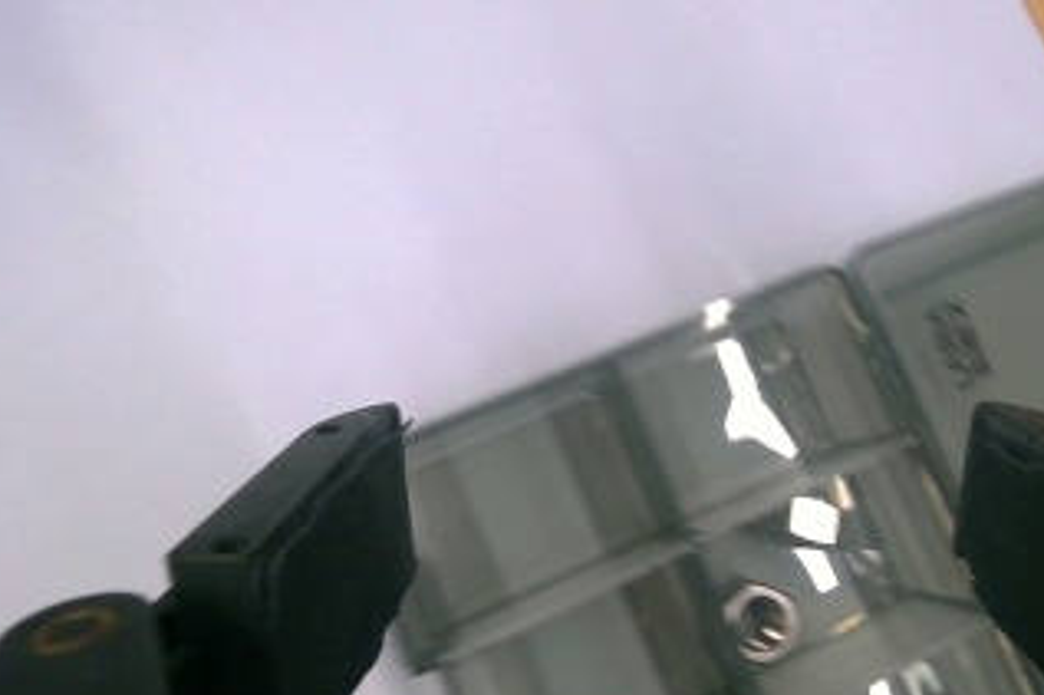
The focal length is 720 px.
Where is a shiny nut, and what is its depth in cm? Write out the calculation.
Position in the image: (759, 624)
Edges: (747, 583), (780, 656)
Apparent size = sqrt((780 - 747)^2 + (656 - 583)^2) = 80 px
True size: about 2.3 cm
Depth = focal length * true size / apparent size = 720 * 2.3 / 80 = 20.7 cm
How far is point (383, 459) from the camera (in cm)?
8.8
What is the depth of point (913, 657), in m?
0.205
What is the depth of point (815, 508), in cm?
21.4
